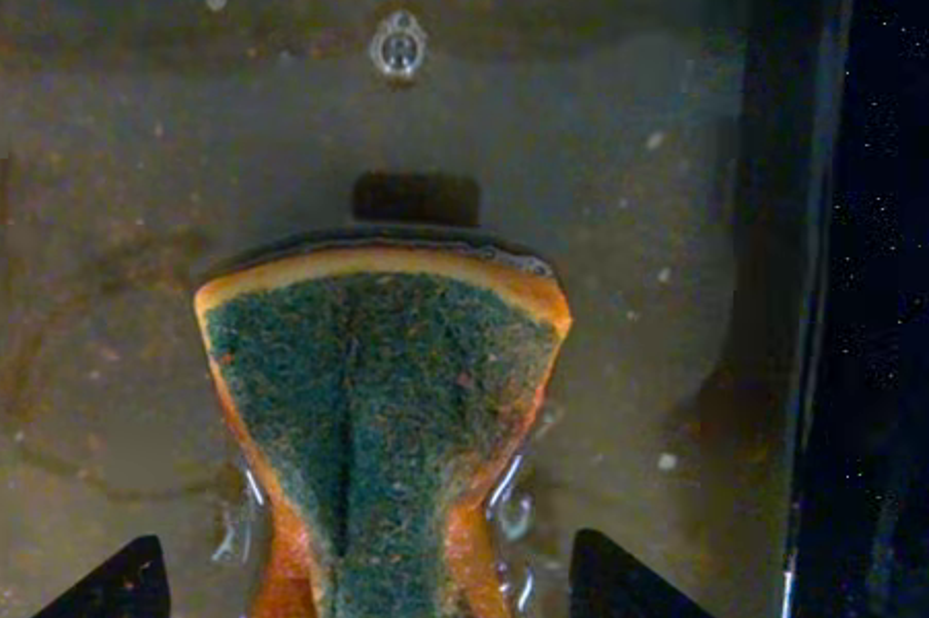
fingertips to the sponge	3.2 cm
